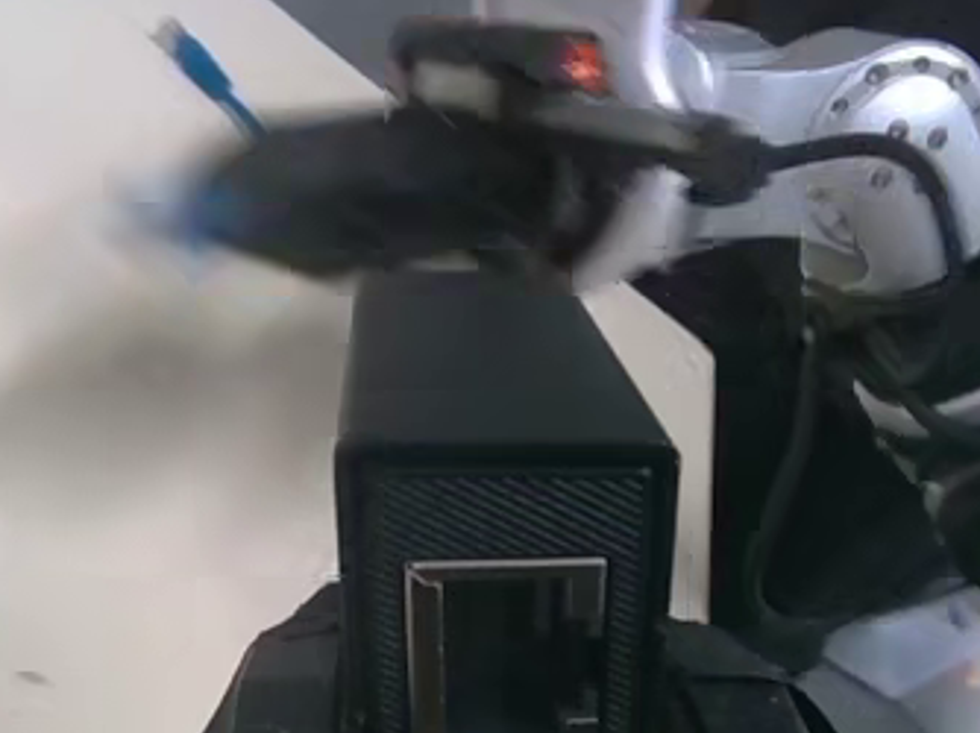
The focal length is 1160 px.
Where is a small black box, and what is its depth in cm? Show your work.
Pixel: (506, 458)
Edges: (347, 713), (649, 713)
Size in the image = 649 - 347 = 302 px
True size ≈ 2.0 cm
Distance from the camera = focal length * true size / size in the image = 1160 * 2.0 / 302 = 7.7 cm
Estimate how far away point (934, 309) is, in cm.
33.6
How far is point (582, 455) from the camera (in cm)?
7.2
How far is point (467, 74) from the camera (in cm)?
24.1
